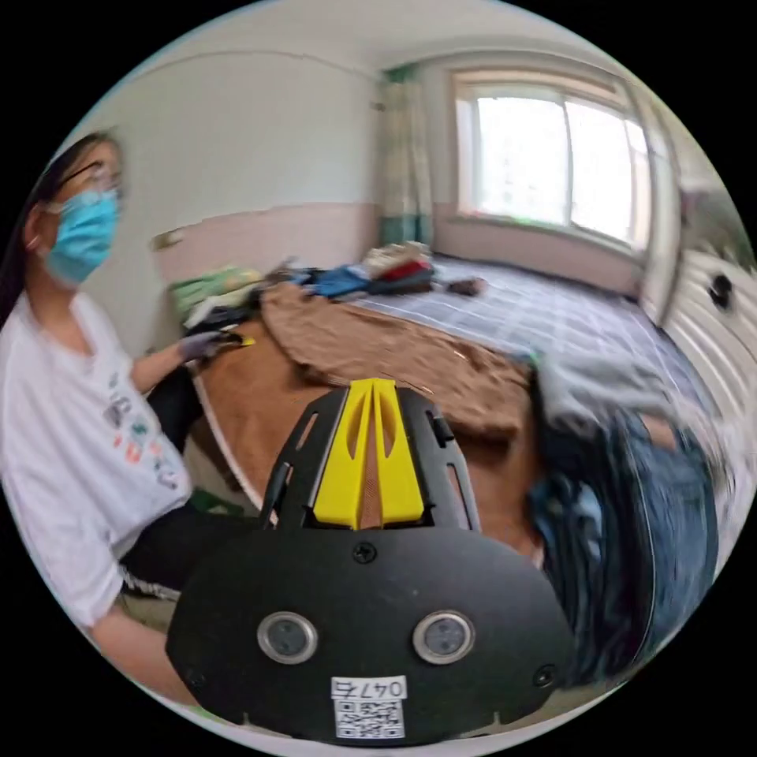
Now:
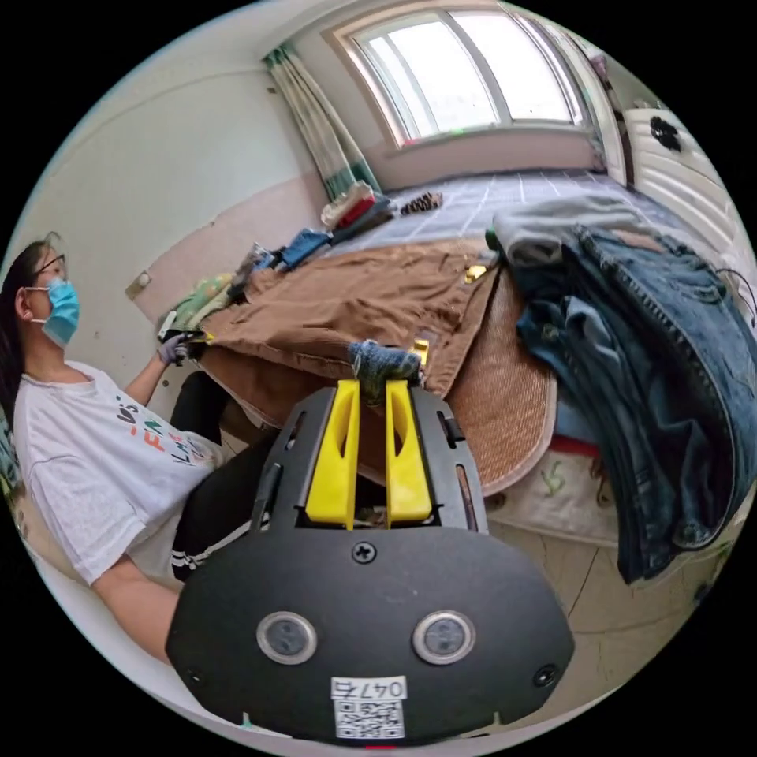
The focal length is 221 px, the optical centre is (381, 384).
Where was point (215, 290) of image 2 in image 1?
[237, 283]
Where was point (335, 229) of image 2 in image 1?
[377, 279]
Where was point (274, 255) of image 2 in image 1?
[306, 275]
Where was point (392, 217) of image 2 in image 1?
[433, 289]
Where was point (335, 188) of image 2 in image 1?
[390, 230]
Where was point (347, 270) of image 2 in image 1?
[376, 342]
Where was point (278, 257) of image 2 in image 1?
[310, 279]
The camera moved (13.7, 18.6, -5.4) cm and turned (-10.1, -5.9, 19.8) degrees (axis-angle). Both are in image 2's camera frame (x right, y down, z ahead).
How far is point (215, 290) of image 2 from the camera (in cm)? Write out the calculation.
In image 1: (237, 283)
Lens distortion: too large to triangulate
Depth by eye ≈ 143.2 cm
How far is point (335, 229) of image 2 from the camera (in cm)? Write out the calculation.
In image 1: (377, 279)
Lens distortion: too large to triangulate
Depth by eye ≈ 125.7 cm
